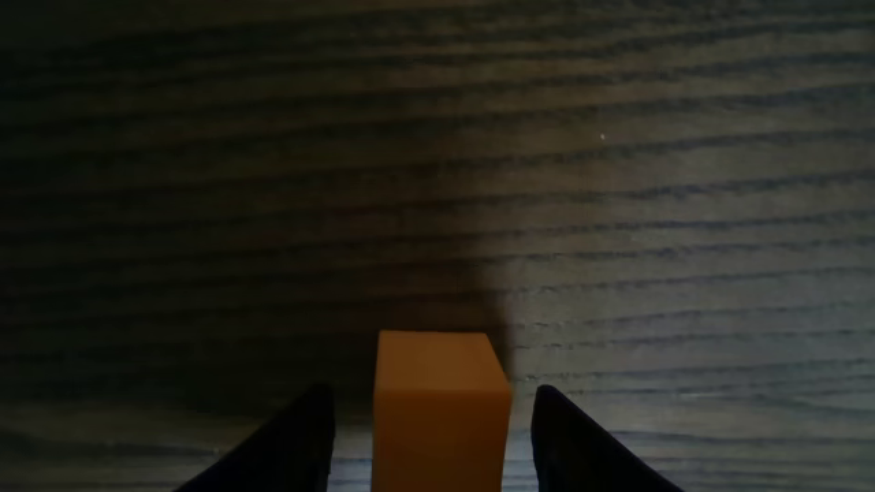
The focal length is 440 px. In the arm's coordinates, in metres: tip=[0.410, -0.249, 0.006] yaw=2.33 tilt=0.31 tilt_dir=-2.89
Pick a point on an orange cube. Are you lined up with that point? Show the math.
Orange cube: pixel (440, 390)
Where the gripper would land: (428, 411)
Error right in the image ≈ 0.001 m
Error up in the image ≈ 0.014 m
Image right, in the arm's axes = (cos(yaw), sin(yaw)) = (cos(2.33), sin(2.33)) = (-0.688, 0.725)
Image up, in the arm's axes = (-sin(yaw), cos(yaw)) = (-0.725, -0.688)
Move = error right · image right + error up · image up = 0.001 · (-0.688, 0.725) + 0.014 · (-0.725, -0.688) = (-0.011, -0.009) m
New position = tip + move = (0.410, -0.249) + (-0.011, -0.009) = (0.399, -0.258) m
Distance to move = √((-0.011)² + (-0.009)²) = 0.014 m
Lined up (within 0.02 m)? 0.014 < 0.02, so yes
